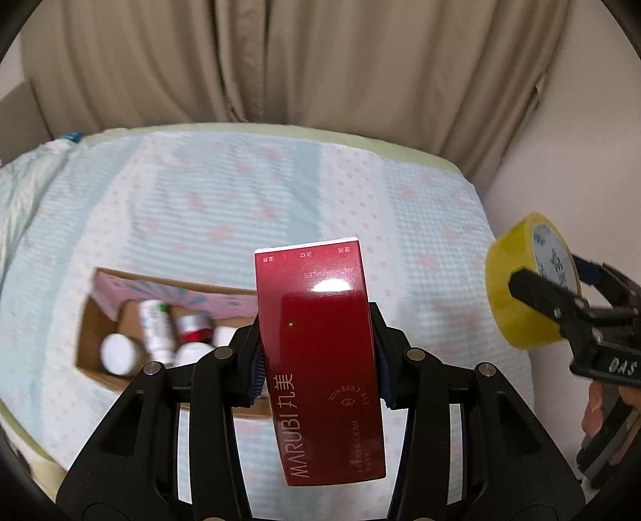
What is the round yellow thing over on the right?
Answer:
A roll of tape
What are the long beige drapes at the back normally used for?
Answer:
Covering a window
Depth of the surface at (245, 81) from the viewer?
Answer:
The distance from the camera to the surface at (245, 81) comes out to 64.3 centimeters.
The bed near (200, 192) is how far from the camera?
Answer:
Along the camera's viewing axis, the bed near (200, 192) is 50.3 centimeters out.
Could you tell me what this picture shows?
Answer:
A black gripper holds up a red carton over a pale patterned cloth, with an open box of bottles and jars behind it and another gripper holding a yellow roll of tape on the right.
